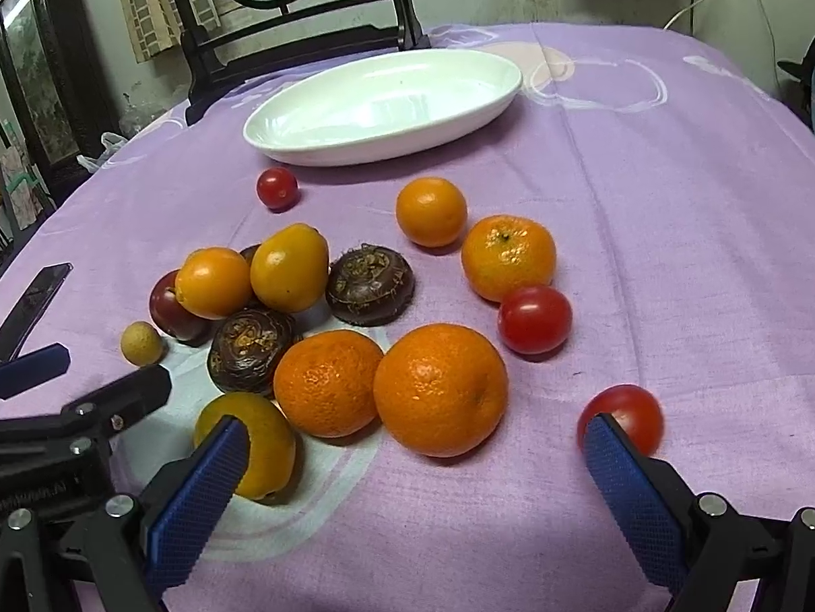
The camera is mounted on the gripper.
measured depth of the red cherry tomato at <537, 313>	6.1 in
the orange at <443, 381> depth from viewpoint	4.9 in
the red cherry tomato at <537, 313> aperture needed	1.2 in
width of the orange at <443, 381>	1.7 in
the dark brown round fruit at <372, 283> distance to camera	7.3 in
